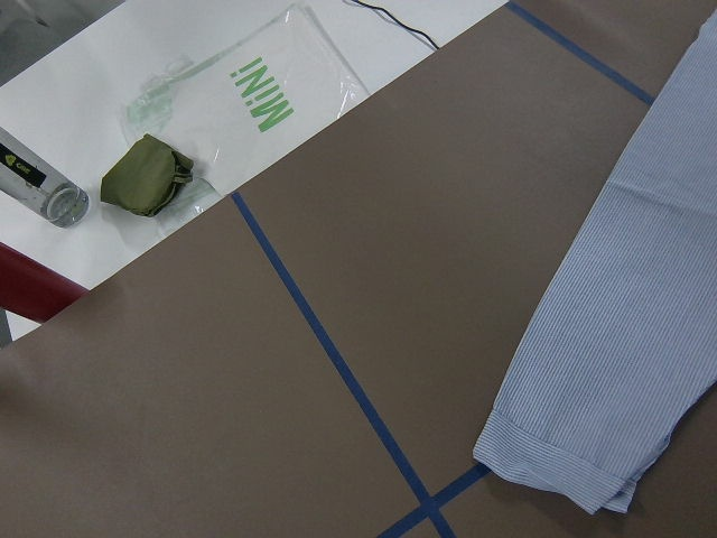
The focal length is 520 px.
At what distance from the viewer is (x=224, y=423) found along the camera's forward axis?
0.50 meters

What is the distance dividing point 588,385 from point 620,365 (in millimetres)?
30

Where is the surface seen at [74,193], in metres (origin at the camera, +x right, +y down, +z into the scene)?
(-0.428, -0.118, 0.782)

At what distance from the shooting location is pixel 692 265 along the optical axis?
0.44 metres

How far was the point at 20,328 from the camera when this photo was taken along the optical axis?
698mm

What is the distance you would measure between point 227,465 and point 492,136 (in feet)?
1.38

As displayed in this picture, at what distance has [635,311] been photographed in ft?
1.44

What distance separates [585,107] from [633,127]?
52mm

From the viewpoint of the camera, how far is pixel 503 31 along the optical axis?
60.7 cm

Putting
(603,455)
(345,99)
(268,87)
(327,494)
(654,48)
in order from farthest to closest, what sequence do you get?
1. (268,87)
2. (345,99)
3. (654,48)
4. (327,494)
5. (603,455)

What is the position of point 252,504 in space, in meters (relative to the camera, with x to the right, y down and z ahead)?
(-0.093, 0.204, 0.457)

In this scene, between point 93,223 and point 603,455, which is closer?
point 603,455

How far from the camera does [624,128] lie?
51.5cm

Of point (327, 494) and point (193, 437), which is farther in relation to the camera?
point (193, 437)

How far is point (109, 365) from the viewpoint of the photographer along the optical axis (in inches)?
21.94

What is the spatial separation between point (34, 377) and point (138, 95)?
526mm

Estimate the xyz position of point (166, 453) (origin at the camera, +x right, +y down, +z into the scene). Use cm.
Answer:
(-18.4, 17.3, 49.8)

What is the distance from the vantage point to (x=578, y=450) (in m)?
0.40

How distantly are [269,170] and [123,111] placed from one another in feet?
1.42

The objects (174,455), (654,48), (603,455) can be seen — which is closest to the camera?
(603,455)

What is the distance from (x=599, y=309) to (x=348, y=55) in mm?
556

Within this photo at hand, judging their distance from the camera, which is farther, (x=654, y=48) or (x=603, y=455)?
(x=654, y=48)

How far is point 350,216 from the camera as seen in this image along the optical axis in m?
0.56
